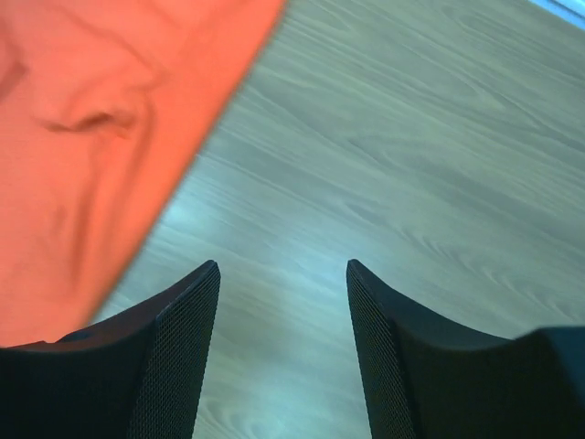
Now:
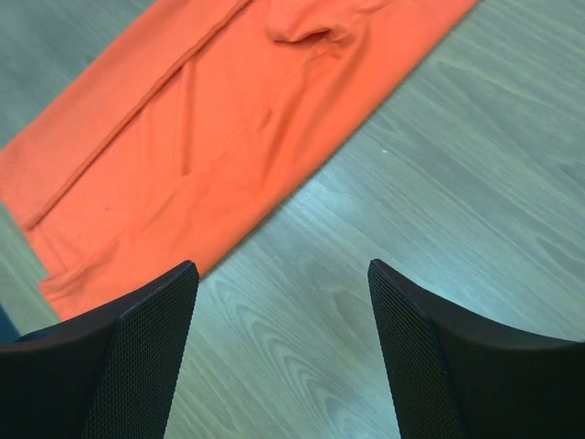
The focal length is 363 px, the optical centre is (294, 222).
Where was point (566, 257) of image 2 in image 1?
[368, 211]
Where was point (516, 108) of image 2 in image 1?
[303, 96]
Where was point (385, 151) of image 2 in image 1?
[200, 156]
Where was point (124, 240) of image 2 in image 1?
out of view
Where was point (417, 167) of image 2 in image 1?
[233, 165]
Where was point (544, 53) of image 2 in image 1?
[312, 47]
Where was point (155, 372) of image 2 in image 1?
on the gripper
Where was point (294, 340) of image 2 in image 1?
hidden
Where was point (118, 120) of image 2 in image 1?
out of view
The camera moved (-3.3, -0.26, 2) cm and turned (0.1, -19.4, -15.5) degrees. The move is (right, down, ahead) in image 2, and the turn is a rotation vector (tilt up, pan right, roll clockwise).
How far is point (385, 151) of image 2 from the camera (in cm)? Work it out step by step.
In image 1: (200, 156)
Lens distortion: small
Without the rotation = (200, 156) rotated by (-0.1, 19.4, 15.5) degrees = (344, 152)
Parallax in x = 344 - 385 = -41 px
Pixels from centre = 344 - 294 = 50 px
Depth = (focal length · move right - pixels from centre · move ahead) / parallax = (363 · (-3.3) - 50 · 2) / (-41) = (-1197.9 - 100) / (-41) = -1297.9 / (-41) = 31.7 cm
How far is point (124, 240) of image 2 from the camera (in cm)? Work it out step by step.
In image 1: out of view, so can't triangulate
Depth ≈ 34.6 cm
